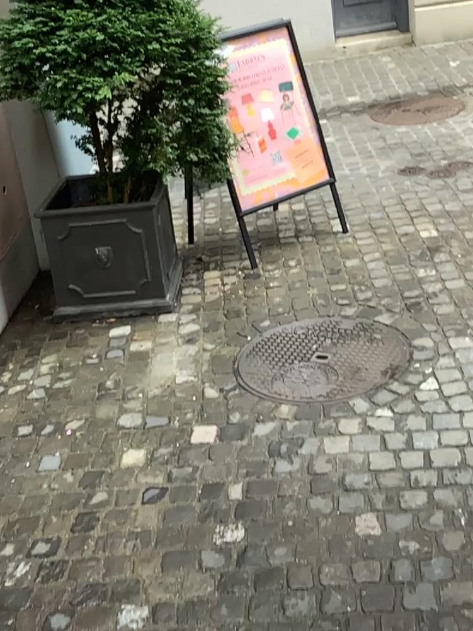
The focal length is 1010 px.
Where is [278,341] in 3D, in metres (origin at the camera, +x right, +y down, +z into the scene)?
(0.18, 0.11, 4.24)

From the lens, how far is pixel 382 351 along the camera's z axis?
404 cm

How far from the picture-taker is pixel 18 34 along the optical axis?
4.27m

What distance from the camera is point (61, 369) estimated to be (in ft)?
14.0

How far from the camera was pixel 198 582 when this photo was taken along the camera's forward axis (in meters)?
3.02

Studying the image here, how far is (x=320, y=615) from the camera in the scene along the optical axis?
112 inches

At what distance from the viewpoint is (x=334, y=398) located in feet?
12.4

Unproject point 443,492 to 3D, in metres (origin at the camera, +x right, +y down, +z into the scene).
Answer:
(0.65, 0.55, 3.21)

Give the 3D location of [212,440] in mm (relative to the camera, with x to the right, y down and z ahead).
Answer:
(-84, 437, 3625)

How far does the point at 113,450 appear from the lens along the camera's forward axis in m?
3.65

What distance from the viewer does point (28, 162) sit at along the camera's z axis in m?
4.95

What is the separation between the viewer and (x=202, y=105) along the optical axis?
15.0 feet
